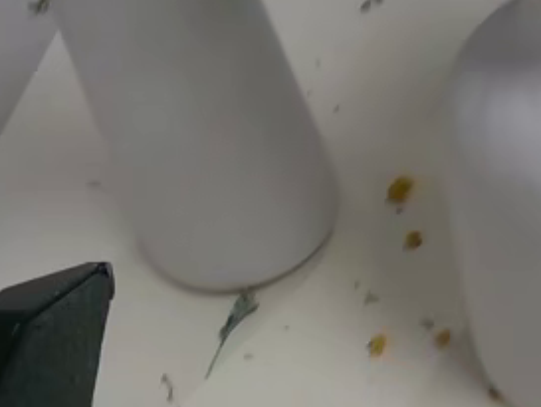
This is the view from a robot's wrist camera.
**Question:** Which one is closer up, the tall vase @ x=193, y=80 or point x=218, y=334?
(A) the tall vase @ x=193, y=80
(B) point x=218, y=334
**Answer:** A

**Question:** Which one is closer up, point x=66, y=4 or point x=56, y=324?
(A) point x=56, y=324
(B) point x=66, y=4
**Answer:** A

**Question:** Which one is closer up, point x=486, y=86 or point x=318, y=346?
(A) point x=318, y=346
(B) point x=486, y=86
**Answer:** B

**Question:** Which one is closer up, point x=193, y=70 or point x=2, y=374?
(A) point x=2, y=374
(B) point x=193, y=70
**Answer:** A

